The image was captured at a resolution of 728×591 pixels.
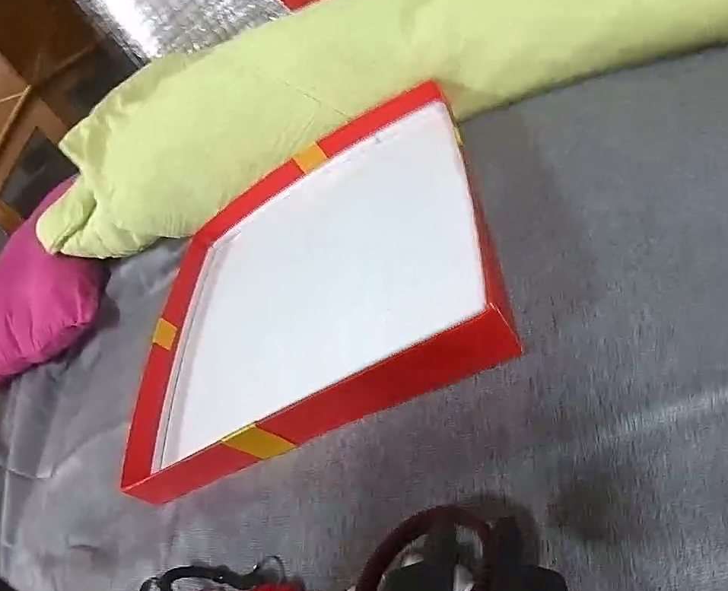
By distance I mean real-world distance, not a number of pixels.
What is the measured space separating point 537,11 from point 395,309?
0.828 feet

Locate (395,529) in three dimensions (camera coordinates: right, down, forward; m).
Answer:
(0.009, 0.079, 0.146)

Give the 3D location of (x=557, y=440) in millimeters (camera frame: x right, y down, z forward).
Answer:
(66, 48, 143)

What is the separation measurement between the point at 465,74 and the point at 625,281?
233mm

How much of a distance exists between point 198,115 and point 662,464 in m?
0.448

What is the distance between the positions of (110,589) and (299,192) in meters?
0.351

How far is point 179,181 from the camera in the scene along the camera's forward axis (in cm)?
43.9

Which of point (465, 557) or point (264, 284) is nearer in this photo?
point (465, 557)

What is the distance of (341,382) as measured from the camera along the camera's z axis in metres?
0.183

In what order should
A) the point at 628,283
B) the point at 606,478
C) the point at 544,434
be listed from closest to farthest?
1. the point at 606,478
2. the point at 544,434
3. the point at 628,283

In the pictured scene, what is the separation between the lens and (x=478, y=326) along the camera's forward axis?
16.3 centimetres

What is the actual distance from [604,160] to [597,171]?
1.2 centimetres

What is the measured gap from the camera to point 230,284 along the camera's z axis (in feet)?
1.248

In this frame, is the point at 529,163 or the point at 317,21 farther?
the point at 317,21

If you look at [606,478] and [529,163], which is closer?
[606,478]

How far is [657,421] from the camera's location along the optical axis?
126mm

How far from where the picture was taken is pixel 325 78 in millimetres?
367

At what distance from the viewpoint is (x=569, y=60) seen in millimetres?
296

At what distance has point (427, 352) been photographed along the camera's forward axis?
0.172m

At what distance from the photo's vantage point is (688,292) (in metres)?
0.150

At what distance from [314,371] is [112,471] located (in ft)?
0.794

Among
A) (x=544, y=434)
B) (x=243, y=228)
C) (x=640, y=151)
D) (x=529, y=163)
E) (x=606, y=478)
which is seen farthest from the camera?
(x=243, y=228)

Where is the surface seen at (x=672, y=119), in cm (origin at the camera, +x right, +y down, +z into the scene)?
(17.5, -12.0, 22.6)
